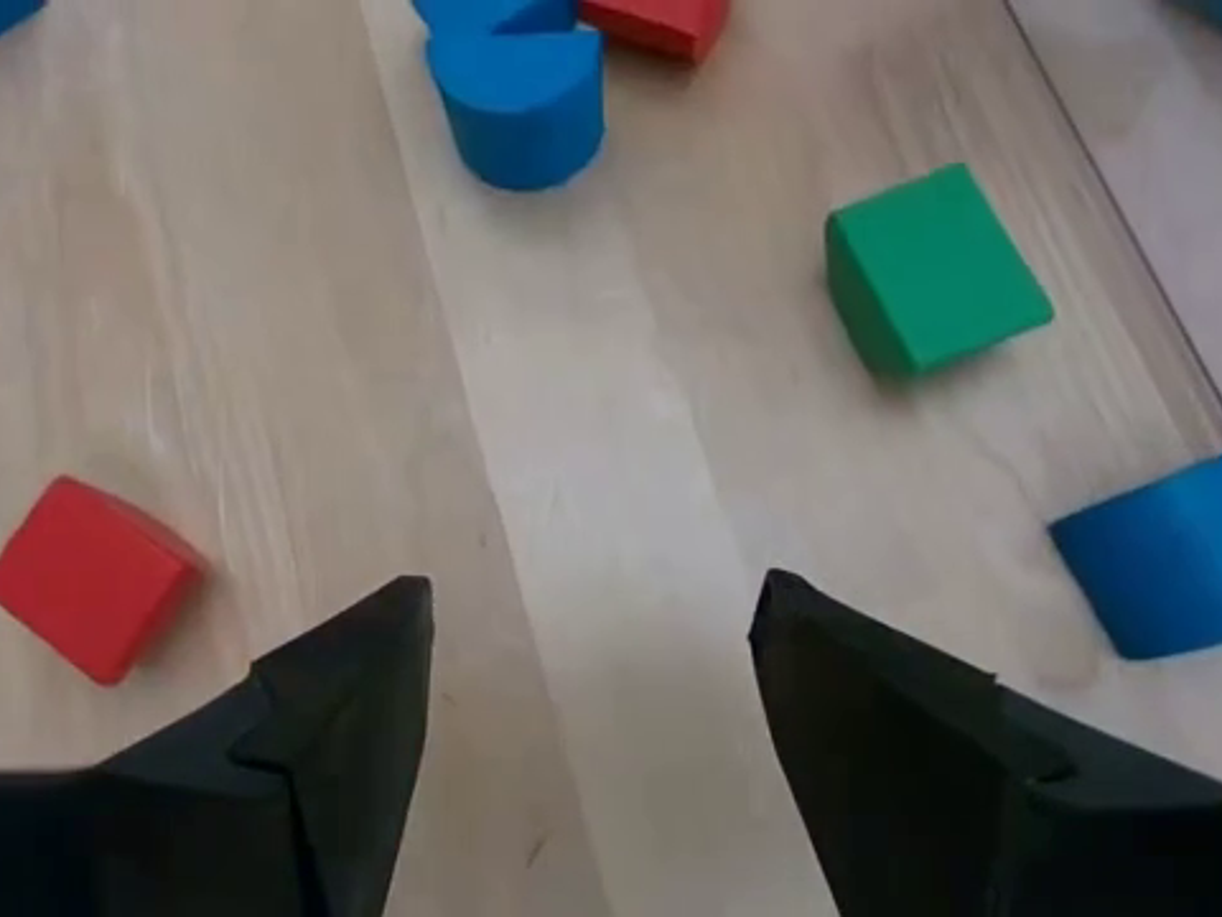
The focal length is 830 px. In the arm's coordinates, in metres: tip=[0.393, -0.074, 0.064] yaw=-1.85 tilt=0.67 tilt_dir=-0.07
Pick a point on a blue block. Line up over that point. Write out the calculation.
Blue block: pixel (1197, 564)
Spot straight below the gripper: (635, 643)
Offset right in the image ≈ 0.101 m
Offset up in the image ≈ 0.011 m
Image right, in the arm's axes = (cos(yaw), sin(yaw)) = (cos(-1.85), sin(-1.85)) = (-0.276, -0.961)
Image up, in the arm's axes = (-sin(yaw), cos(yaw)) = (0.961, -0.276)
Move = offset right × image right + offset up × image up = 0.101 × (-0.276, -0.961) + 0.011 × (0.961, -0.276) = (-0.017, -0.100) m
Goal = tip + move = (0.393, -0.074) + (-0.017, -0.100) = (0.376, -0.174) m
Length of the move = √((-0.017)² + (-0.100)²) = 0.101 m
Lined up already (within 0.02 m)? 0.101 ≥ 0.02, so no
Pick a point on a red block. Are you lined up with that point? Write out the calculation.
Red block: pixel (95, 571)
Spot straight below the gripper: (635, 643)
Offset right in the image ≈ -0.110 m
Offset up in the image ≈ 0.014 m
Image right, in the arm's axes = (cos(yaw), sin(yaw)) = (cos(-1.85), sin(-1.85)) = (-0.276, -0.961)
Image up, in the arm's axes = (-sin(yaw), cos(yaw)) = (0.961, -0.276)
Move = offset right × image right + offset up × image up = -0.110 × (-0.276, -0.961) + 0.014 × (0.961, -0.276) = (0.044, 0.102) m
Goal = tip + move = (0.393, -0.074) + (0.044, 0.102) = (0.437, 0.028) m
Length of the move = √(0.044² + 0.102²) = 0.111 m
Lined up (within 0.02 m)? 0.111 ≥ 0.02, so no
